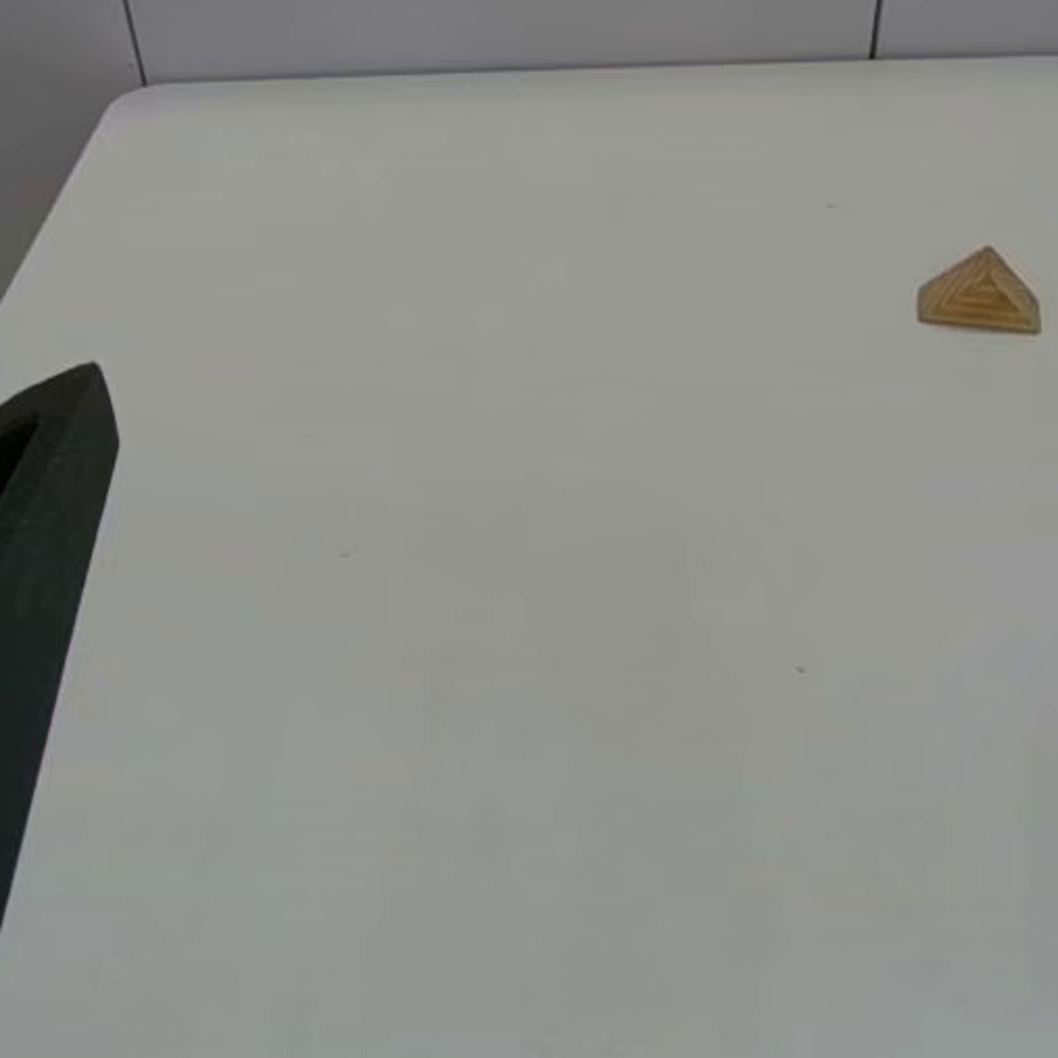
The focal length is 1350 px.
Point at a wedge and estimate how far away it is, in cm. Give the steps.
Position in the image: (981, 293)
Endpoints: (924, 283), (1034, 294)
Span in the image = sqrt((1034 - 924)^2 + (294 - 283)^2) = 111 px
Physical span ≈ 4.3 cm
Distance = focal length * physical span / span in the image = 1350 * 4.3 / 111 = 52.3 cm
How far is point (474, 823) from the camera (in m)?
0.37
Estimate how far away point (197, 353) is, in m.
0.54
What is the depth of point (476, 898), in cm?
35.5
